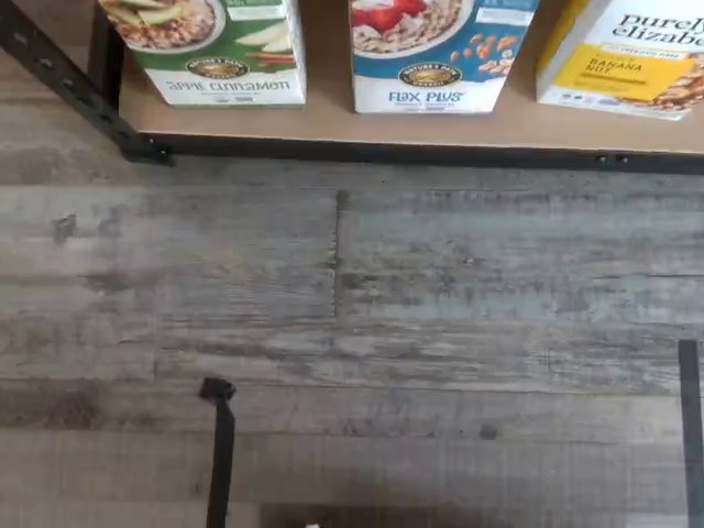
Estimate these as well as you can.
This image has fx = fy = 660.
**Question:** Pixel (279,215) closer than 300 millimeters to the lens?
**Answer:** no

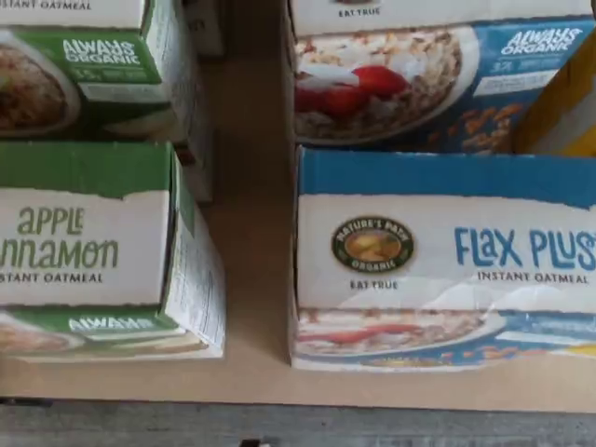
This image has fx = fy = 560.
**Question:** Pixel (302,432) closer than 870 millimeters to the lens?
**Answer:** yes

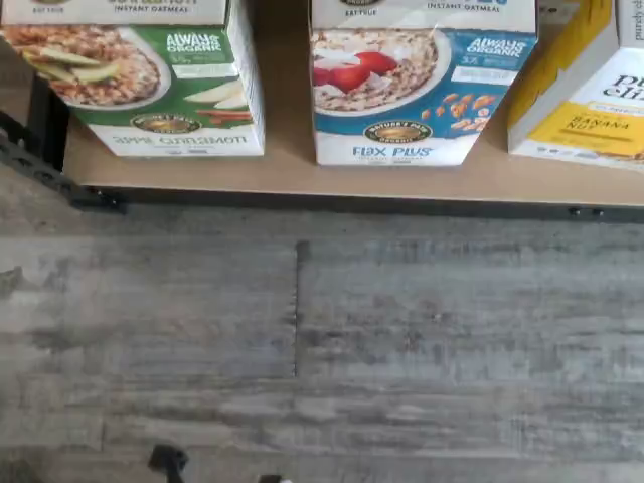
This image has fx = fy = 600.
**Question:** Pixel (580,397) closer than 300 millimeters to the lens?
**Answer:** no

